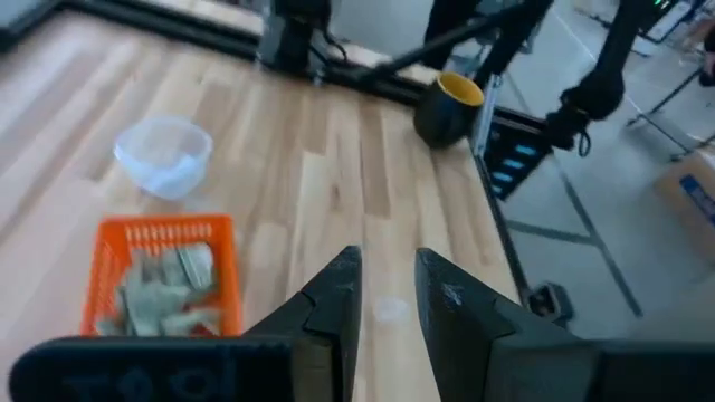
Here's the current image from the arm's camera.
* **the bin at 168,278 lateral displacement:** 19.1 cm to the left
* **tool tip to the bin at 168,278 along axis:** 19.6 cm
